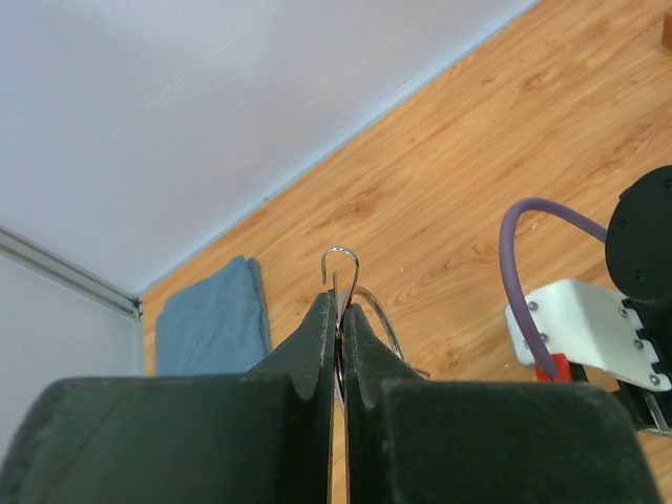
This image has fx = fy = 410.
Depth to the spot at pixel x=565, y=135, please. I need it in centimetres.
around 51.9 centimetres
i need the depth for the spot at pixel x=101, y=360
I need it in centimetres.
around 65.8 centimetres
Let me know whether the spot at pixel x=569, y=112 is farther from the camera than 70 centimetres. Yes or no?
no
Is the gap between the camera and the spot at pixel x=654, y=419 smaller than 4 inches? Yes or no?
no
